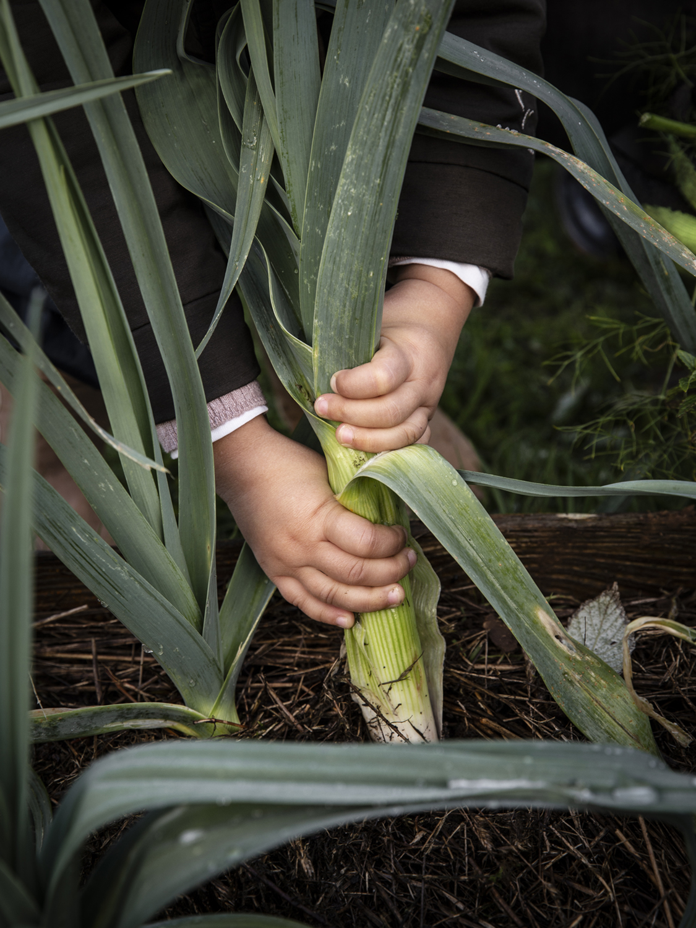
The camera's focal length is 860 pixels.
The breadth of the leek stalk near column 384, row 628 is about 33mm.
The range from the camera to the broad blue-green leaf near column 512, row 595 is 331mm.
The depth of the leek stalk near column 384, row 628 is 388mm.
